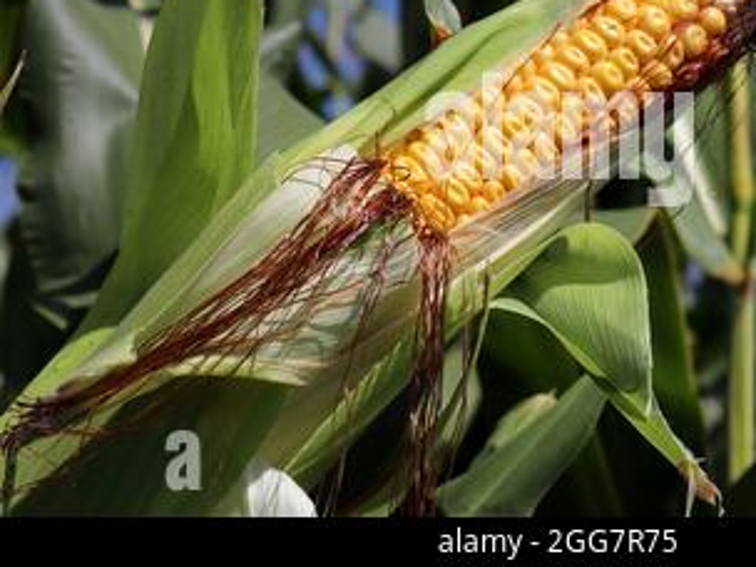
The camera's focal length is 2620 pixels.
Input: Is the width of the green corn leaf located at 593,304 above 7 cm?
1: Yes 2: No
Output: 2
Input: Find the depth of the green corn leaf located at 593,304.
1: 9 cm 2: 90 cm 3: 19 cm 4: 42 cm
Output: 2
